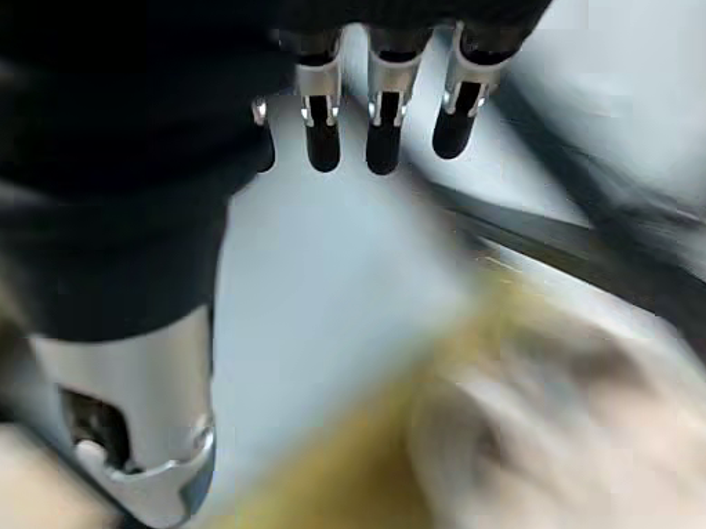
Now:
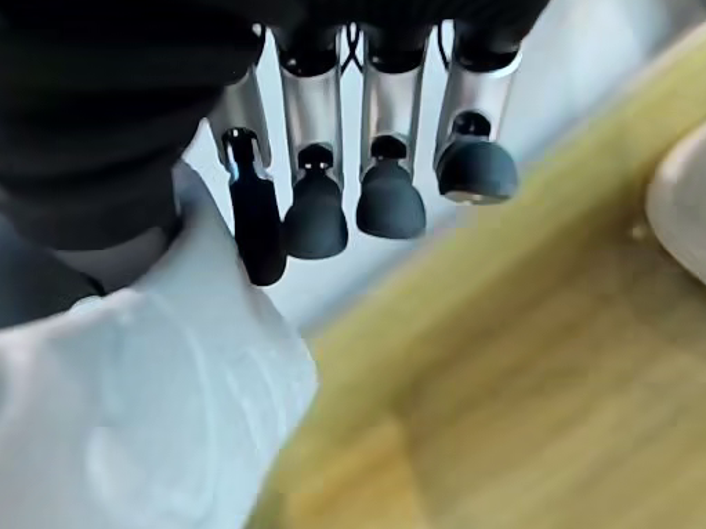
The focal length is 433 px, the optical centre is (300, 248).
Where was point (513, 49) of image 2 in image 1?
on the gripper
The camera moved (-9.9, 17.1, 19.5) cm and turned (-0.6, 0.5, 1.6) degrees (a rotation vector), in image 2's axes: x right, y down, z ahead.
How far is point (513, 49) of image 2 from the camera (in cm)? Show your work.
Match in image 1: it moves with the camera, so can't triangulate
Depth ≈ 8.6 cm
